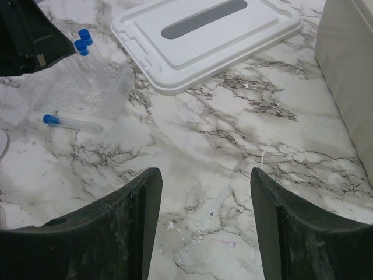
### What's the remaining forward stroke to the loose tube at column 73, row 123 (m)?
~0.161 m

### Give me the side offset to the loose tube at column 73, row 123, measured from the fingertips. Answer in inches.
left by 7.4 in

